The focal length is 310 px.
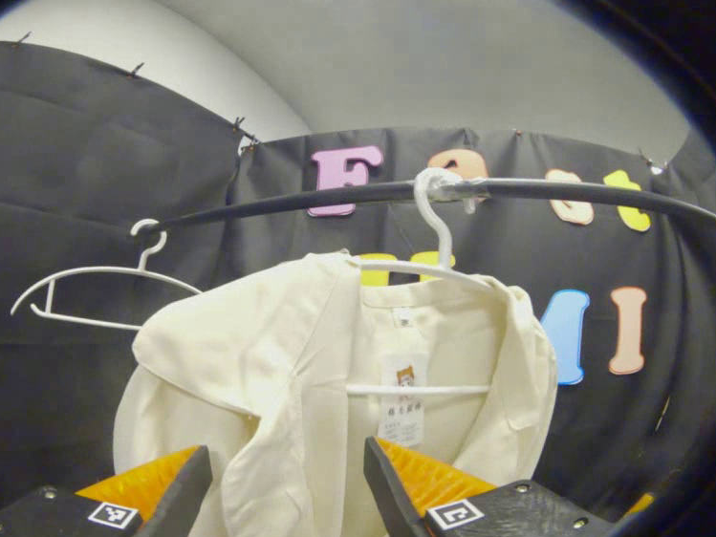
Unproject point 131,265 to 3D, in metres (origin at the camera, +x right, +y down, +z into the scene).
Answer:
(-0.709, -0.029, 0.775)

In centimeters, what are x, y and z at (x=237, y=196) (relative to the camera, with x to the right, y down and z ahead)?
(-50.5, -36.8, 121.9)

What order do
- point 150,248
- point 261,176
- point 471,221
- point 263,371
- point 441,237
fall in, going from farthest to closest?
point 261,176
point 471,221
point 150,248
point 441,237
point 263,371

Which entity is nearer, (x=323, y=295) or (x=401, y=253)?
(x=323, y=295)

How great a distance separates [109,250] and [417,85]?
2374 millimetres

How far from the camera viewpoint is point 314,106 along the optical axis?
230.8 cm

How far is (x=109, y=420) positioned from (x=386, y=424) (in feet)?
3.040

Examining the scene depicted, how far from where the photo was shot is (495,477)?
0.613ft

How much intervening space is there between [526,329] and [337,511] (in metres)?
0.217

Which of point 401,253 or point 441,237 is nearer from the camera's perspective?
point 441,237

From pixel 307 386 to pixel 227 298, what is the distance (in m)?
0.075

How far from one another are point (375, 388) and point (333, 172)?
1.074 metres

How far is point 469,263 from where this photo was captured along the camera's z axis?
2.880ft

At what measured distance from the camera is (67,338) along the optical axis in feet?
1.747

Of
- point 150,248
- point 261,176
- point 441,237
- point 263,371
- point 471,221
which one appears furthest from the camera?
point 261,176

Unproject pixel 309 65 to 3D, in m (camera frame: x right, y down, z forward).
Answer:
(-0.239, -1.781, 1.839)

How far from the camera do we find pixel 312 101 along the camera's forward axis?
2.254m

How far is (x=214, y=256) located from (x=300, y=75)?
6.245ft

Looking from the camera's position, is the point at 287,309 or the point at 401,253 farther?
the point at 401,253

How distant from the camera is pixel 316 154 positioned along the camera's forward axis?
118.8 cm

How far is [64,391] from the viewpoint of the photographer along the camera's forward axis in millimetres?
481

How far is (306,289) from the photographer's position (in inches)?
7.16

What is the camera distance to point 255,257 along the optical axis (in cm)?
108.7
